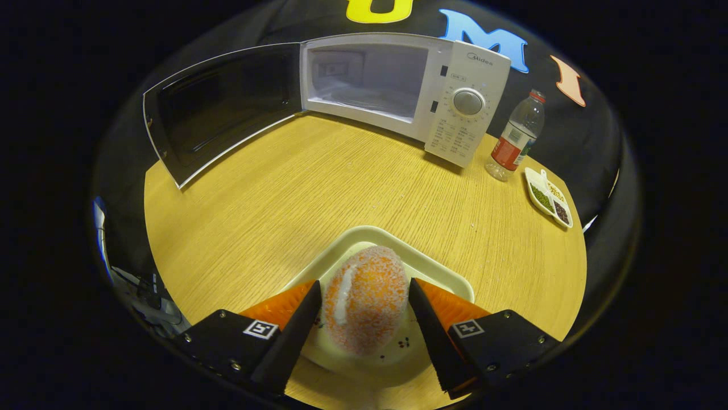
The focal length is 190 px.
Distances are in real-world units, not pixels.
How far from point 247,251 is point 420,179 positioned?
0.246 m

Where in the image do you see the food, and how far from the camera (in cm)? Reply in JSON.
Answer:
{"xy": [367, 299], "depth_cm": 10.2}

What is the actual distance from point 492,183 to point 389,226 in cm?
23.1

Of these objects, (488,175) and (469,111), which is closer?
(469,111)

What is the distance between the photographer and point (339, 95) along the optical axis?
0.307m

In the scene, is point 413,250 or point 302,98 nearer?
point 413,250

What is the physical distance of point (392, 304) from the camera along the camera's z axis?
0.347ft

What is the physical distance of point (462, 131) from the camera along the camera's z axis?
0.213 meters

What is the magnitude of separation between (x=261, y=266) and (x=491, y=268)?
0.824 feet

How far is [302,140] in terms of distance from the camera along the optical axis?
293mm

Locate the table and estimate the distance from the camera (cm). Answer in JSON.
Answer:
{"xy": [273, 216], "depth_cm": 18.9}

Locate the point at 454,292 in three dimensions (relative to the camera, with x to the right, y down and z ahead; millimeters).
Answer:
(87, 92, 144)

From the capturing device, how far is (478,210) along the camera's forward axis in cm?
22.3

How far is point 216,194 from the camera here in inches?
7.82

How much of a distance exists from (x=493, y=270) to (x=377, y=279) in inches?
6.21

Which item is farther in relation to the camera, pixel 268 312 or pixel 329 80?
pixel 329 80

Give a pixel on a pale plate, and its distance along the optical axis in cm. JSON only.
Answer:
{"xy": [449, 279], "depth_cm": 14.7}

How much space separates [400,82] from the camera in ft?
0.858

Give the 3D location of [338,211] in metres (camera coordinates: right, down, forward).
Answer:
(-0.029, 0.003, 0.203)

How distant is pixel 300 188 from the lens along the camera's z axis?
0.220m

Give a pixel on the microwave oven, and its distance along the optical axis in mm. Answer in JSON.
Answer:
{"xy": [455, 97], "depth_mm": 179}
